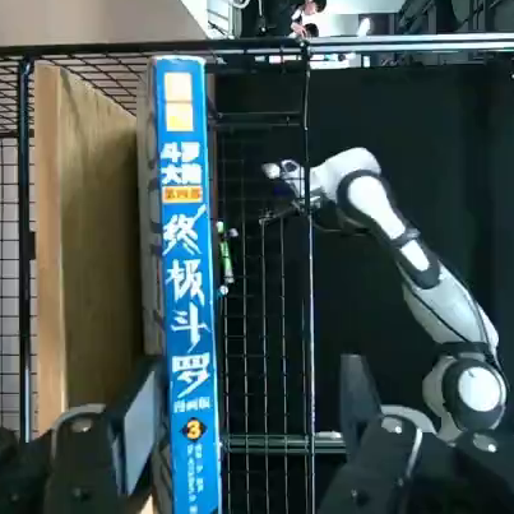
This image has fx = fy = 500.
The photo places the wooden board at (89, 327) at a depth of 17.6 centimetres.
